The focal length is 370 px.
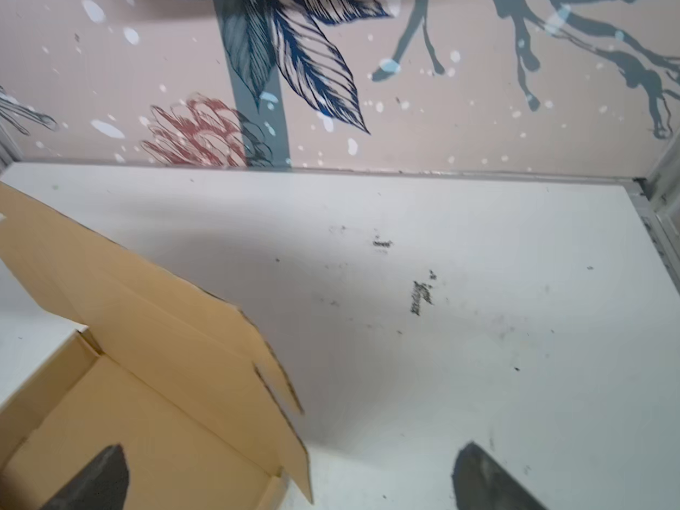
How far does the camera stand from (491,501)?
8.3 cm

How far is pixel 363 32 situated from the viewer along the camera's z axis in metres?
0.520

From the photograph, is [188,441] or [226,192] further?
[226,192]

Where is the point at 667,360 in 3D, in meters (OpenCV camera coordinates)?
(0.331, 0.101, 0.424)

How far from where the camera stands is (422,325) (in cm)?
45.0

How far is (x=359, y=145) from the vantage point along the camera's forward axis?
63.7 cm

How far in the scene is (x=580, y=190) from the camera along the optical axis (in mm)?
584

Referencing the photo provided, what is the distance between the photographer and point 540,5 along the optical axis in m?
0.479

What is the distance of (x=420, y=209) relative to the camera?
22.47 inches

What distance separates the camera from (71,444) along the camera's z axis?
0.363 meters

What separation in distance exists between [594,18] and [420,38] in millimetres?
197

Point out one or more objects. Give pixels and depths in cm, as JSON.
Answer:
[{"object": "box", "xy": [139, 328], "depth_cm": 29.0}]

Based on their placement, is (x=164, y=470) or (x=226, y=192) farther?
(x=226, y=192)

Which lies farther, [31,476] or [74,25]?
[74,25]

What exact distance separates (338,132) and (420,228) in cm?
21.3

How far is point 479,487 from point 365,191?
0.530m

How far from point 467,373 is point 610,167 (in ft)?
1.363

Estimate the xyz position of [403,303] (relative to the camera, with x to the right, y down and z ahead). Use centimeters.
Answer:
(7.5, 5.6, 46.8)
